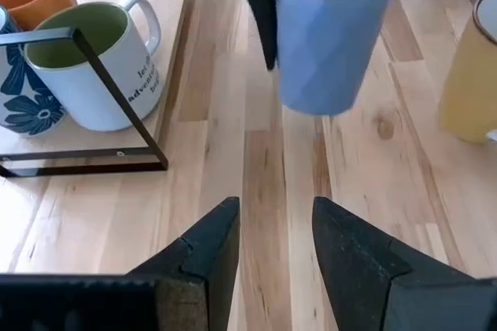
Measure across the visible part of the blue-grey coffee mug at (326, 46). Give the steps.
Physical size ≈ 7.6 cm
Edge pixels: (276, 46), (373, 46)
Size in pixels = 373 − 276 = 97 px
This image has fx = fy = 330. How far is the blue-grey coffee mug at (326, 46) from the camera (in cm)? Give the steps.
Depth = focal length × physical size / size in pixels = 330 × 7.6 / 97 = 25.9 cm
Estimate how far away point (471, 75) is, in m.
0.271
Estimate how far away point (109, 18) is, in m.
0.302
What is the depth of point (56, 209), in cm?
34.3
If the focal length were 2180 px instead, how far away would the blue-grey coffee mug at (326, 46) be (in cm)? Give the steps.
Depth = focal length × physical size / size in pixels = 2180 × 7.6 / 97 = 170.8 cm
